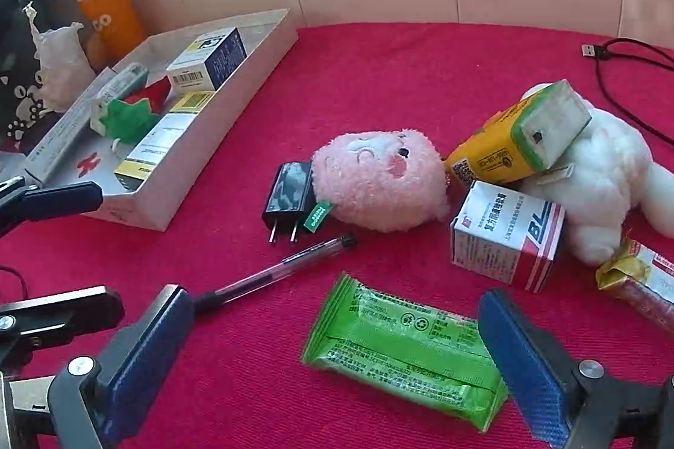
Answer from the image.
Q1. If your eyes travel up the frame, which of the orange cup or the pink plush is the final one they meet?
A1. the orange cup

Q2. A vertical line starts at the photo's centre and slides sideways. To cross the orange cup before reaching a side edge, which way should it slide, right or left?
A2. left

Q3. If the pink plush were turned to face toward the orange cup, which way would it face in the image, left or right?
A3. left

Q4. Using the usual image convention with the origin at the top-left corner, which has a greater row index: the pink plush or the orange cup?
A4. the pink plush

